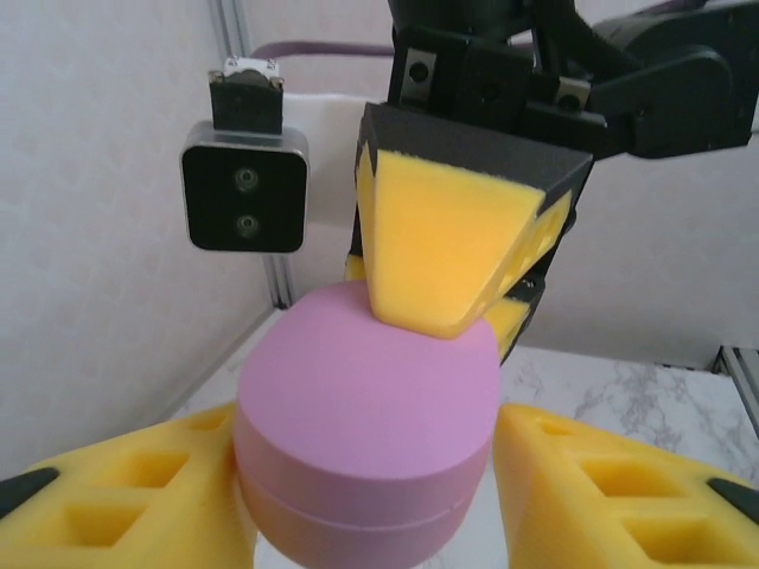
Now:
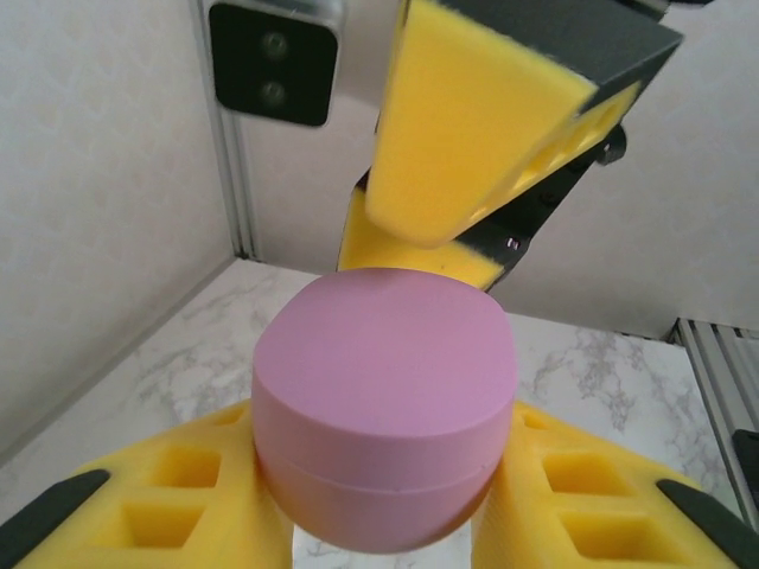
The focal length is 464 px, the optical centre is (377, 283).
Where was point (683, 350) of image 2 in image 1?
[729, 379]
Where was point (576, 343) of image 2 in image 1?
[616, 377]
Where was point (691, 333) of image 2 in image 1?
[737, 361]
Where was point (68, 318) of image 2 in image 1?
[124, 376]
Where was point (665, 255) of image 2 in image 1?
[700, 283]
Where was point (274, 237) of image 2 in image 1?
[310, 286]
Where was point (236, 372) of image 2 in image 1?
hidden
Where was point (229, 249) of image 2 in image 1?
[267, 300]
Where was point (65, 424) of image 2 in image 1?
hidden
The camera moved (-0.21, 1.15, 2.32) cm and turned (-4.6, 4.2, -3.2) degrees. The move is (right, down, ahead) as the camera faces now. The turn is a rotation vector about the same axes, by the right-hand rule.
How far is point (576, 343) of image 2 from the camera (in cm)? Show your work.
In image 1: (616, 377)
Lens distortion: small
Without the rotation = (616, 377) rotated by (4.6, -4.2, 3.2) degrees = (567, 348)
Parallax in x = 567 - 576 = -9 px, too small to triangulate
Depth ~ 63.4 cm
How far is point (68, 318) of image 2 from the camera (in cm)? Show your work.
In image 1: (124, 376)
Lens distortion: small
Without the rotation = (124, 376) rotated by (4.6, -4.2, 3.2) degrees = (77, 325)
Parallax in x = 77 - 68 = 9 px, too small to triangulate
Depth ~ 54.0 cm
